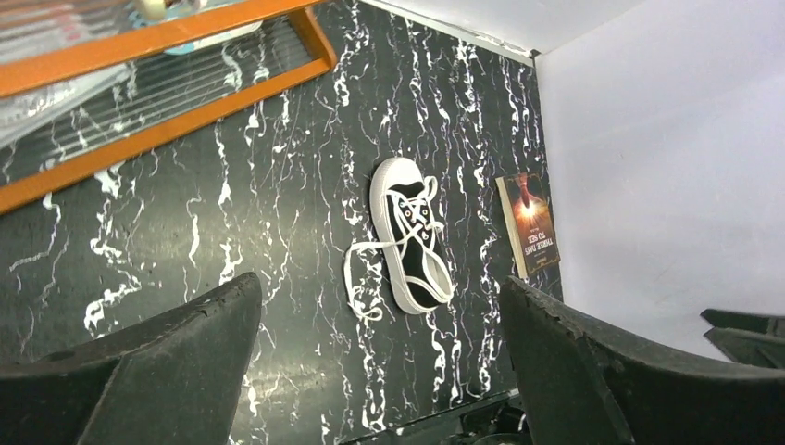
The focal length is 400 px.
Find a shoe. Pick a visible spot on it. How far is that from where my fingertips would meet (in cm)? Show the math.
Where the fingertips would meet: pixel (378, 274), depth ≈ 14.9 cm
Shoe: pixel (407, 227), depth ≈ 60.5 cm
Ahead = object depth − fingertip depth = 60.5 − 14.9 = 45.6 cm
Right of the fingertips ≈ 3.6 cm
Down from the fingertips ≈ -1.6 cm
Distance = √(ahead² + right² + down²) = √(45.6² + 3.6² + (-1.6)²) = 45.8 cm
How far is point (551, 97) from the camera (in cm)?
96.5
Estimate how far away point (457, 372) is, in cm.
69.1
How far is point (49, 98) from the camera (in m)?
0.41
